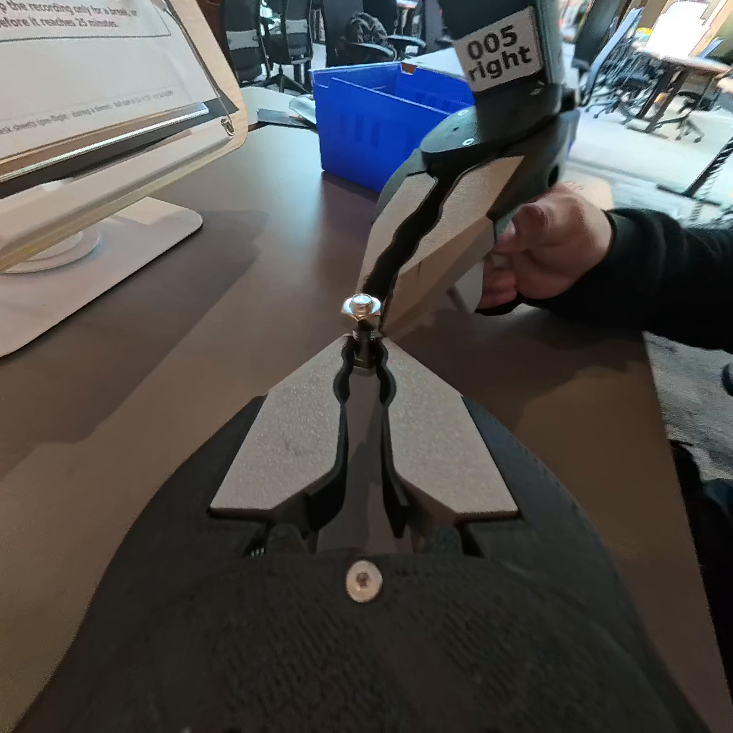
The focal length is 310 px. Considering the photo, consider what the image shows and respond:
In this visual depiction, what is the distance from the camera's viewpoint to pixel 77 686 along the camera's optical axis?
4.3cm

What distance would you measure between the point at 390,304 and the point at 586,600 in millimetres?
106

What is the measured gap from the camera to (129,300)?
23.9 centimetres

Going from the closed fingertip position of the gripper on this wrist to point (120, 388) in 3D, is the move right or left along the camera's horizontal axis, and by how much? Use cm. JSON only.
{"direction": "left", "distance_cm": 15.3}

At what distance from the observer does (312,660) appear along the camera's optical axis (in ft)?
0.14

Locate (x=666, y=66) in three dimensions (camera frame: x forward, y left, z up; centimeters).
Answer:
(404.8, -395.2, 395.2)

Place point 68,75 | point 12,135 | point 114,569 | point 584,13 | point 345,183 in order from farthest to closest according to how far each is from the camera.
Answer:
point 584,13 > point 345,183 > point 68,75 > point 12,135 > point 114,569

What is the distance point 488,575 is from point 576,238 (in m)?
0.22

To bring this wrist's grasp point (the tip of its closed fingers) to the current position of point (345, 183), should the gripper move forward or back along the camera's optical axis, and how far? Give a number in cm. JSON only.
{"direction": "forward", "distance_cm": 27.1}

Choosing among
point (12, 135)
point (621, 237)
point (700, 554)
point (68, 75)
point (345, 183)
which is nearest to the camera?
point (12, 135)

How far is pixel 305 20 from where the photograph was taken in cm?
281.9

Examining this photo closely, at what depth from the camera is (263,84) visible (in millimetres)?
2298

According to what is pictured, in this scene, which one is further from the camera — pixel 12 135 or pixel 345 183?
pixel 345 183

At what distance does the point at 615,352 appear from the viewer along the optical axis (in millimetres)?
270

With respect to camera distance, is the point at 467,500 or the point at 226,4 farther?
the point at 226,4

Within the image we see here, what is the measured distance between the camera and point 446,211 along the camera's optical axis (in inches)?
5.60

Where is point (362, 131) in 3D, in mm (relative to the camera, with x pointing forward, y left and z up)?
(365, 5, 279)

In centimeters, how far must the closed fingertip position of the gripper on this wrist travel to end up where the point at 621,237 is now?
21.0

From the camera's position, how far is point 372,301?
12.9cm

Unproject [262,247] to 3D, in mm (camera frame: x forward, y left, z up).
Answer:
(306, 104, 119)

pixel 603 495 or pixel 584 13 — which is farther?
pixel 584 13

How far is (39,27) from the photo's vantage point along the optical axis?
16.1 centimetres

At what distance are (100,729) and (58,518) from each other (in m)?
0.16

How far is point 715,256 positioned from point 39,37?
1.513ft

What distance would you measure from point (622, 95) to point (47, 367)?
7356 mm

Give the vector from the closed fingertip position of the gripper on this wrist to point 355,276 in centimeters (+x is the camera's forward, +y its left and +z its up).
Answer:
(14.1, 1.0, 7.1)

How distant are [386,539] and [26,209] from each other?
228mm
